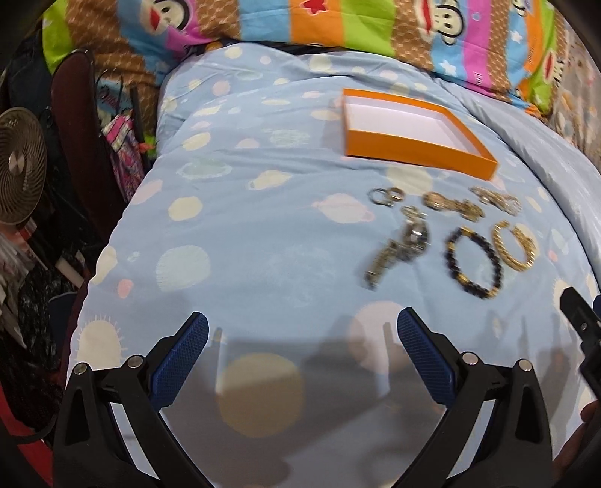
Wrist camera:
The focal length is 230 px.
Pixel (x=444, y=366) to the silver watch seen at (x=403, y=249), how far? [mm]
Around 115 mm.
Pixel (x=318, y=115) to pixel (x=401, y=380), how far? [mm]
Around 348 mm.
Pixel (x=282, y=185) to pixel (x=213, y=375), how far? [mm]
Around 171 mm.
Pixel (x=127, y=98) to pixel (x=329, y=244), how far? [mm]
Around 524 mm.
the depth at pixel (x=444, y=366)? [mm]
Estimated at 63 mm.
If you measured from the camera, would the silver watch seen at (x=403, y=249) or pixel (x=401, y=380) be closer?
Pixel (x=401, y=380) is closest.
